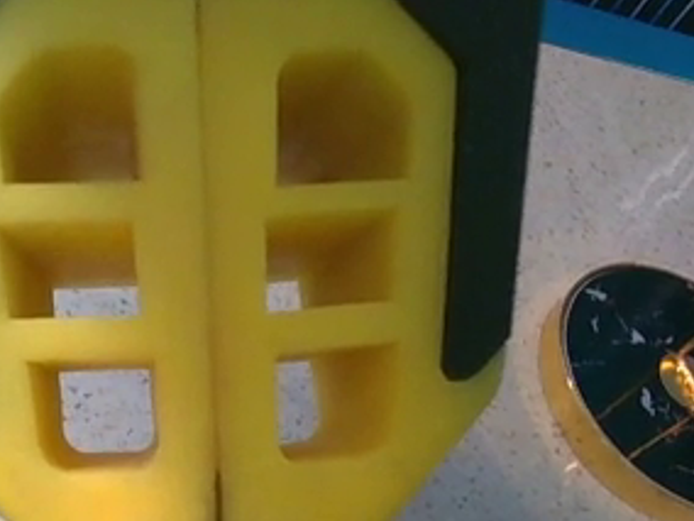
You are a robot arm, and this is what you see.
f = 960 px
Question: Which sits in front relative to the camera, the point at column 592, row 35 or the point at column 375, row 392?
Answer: The point at column 375, row 392

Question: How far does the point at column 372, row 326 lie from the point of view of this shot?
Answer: 0.079 metres

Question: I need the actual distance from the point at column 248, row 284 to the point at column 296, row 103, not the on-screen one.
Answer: 0.016 metres

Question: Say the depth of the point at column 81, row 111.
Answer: 0.075 metres

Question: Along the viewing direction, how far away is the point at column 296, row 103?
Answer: 0.081 metres

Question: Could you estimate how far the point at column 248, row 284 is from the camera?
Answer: 0.076 metres

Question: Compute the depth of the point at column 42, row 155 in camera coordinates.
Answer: 0.076 metres

